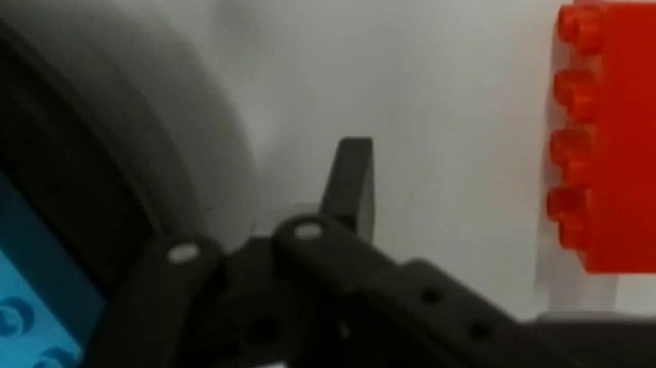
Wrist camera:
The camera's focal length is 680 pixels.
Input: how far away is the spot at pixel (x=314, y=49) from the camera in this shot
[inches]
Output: approximately 6.9in
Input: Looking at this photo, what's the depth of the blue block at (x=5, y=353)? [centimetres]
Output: approximately 18.8cm
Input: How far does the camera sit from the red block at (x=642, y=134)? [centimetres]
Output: approximately 14.2cm
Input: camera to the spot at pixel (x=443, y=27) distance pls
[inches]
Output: approximately 6.6in
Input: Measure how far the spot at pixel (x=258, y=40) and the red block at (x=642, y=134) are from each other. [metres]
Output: approximately 0.096m
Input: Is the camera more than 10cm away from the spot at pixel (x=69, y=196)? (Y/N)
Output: Y
